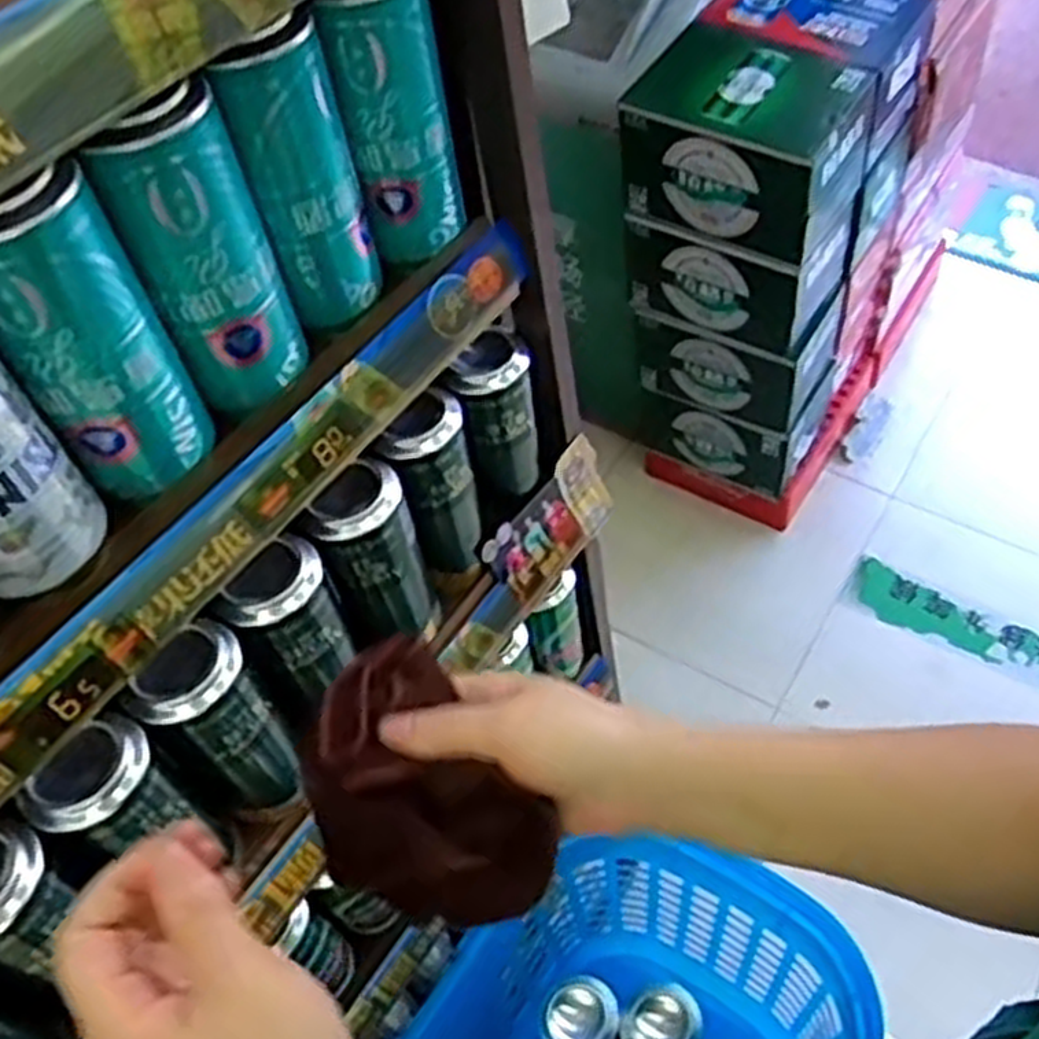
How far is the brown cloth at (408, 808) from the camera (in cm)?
45.9
